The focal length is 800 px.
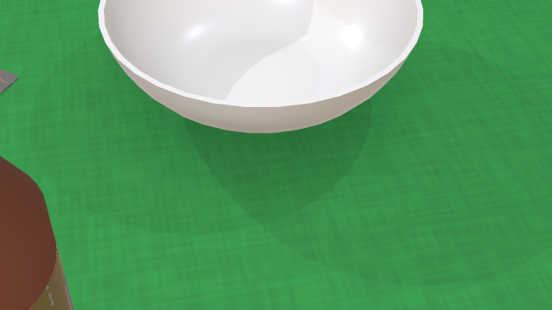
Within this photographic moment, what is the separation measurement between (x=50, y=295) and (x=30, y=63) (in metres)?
0.263

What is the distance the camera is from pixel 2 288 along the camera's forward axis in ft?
0.711

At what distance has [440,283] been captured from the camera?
1.191 feet

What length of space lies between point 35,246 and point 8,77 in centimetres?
26.2

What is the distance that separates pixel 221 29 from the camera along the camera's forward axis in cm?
49.0

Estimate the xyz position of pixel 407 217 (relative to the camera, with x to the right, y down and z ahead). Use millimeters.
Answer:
(63, 30, 391)

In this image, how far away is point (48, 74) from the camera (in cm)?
46.6

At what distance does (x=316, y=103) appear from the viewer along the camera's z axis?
0.372 metres

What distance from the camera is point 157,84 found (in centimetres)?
37.7

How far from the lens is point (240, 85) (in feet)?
1.493

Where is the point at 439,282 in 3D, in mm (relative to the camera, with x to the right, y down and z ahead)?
(73, 57, 364)

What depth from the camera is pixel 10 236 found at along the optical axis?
0.716ft

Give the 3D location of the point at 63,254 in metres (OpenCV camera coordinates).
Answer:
(-0.098, 0.046, 0.371)

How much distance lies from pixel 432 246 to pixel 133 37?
19.9cm

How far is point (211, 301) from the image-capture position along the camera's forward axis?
35.4 cm
